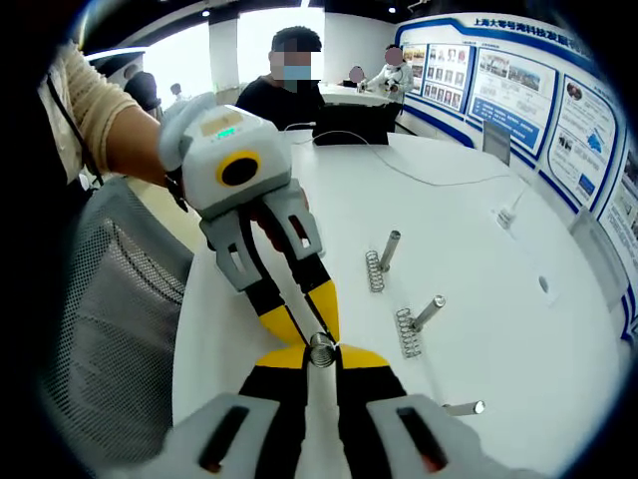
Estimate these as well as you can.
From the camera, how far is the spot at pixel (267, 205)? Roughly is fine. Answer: about 153 mm
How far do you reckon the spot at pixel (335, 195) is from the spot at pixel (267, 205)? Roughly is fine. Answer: about 225 mm
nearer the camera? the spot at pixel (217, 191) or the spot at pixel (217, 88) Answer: the spot at pixel (217, 191)
